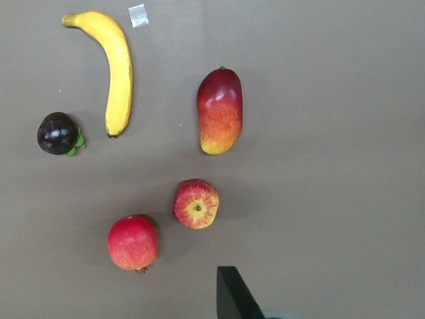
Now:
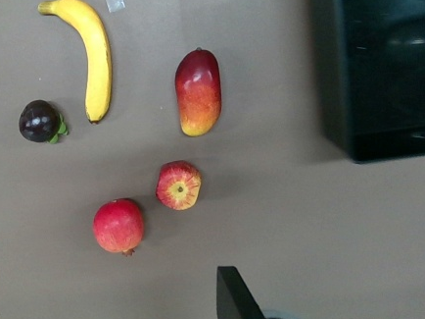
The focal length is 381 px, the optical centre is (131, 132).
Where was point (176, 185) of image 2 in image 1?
[194, 203]
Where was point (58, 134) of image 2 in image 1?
[75, 147]
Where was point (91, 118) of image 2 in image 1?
[110, 132]
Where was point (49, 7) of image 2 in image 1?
[73, 20]
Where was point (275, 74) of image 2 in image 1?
[297, 95]
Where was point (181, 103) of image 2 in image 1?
[202, 121]
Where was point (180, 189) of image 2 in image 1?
[198, 208]
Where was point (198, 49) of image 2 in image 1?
[221, 68]
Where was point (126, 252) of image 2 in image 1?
[140, 270]
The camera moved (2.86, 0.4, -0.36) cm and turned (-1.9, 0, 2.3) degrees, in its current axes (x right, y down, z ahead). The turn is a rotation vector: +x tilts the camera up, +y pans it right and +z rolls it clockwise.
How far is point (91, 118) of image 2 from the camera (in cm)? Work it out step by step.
In image 1: (110, 132)
Lens distortion: small
Without the rotation = (110, 132) rotated by (1.9, 0, -2.3) degrees = (110, 120)
Shift in x = 110 - 91 = 19 px
Pixels from centre = 110 - 131 = -21 px
Depth = (focal length * move right - pixels from centre * move ahead) / shift = (381 * 2.86 - (-21) * (-0.36)) / 19 = (1089.66 - 7.56) / 19 = 1082.1 / 19 = 57.0 cm
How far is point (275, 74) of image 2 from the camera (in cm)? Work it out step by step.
In image 1: (297, 95)
Lens distortion: small
Without the rotation = (297, 95) rotated by (1.9, 0, -2.3) degrees = (296, 76)
Shift in x = 296 - 275 = 21 px
Pixels from centre = 296 - 131 = 165 px
Depth = (focal length * move right - pixels from centre * move ahead) / shift = (381 * 2.86 - 165 * (-0.36)) / 21 = (1089.66 - (-59.4)) / 21 = 1149.06 / 21 = 54.7 cm
